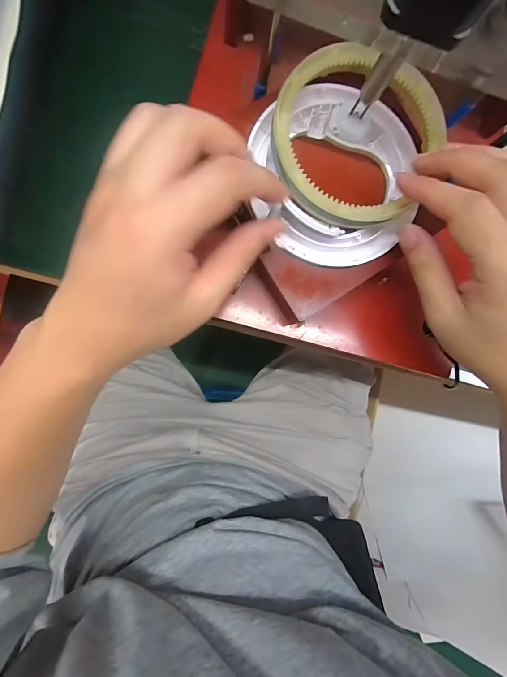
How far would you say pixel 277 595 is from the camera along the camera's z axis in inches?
11.59

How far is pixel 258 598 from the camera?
28.6cm

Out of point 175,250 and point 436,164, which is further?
point 436,164

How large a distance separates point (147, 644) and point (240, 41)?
0.455 meters

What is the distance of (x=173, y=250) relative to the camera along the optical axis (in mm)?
153

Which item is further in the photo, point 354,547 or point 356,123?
point 354,547

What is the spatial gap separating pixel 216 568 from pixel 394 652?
0.154 m

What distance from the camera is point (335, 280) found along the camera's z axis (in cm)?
24.1

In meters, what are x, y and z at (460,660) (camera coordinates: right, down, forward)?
(0.345, 0.536, 0.535)

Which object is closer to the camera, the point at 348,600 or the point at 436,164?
the point at 436,164

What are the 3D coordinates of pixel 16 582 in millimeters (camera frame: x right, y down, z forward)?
(-161, 166, 219)

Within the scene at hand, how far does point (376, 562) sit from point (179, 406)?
0.558 metres

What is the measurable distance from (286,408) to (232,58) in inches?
16.18

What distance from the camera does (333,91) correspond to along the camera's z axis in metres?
0.239

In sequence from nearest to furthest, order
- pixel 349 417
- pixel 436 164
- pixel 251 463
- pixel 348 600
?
1. pixel 436 164
2. pixel 348 600
3. pixel 251 463
4. pixel 349 417

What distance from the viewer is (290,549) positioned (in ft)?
1.077

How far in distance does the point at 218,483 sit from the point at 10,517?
0.713 feet

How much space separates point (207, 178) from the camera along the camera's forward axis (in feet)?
0.490

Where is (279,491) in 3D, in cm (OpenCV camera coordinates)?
(3.5, 20.2, 42.5)

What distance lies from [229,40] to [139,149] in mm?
193

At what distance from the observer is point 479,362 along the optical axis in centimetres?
20.8

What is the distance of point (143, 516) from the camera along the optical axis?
1.186 ft

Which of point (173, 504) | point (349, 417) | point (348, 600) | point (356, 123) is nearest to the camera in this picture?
point (356, 123)
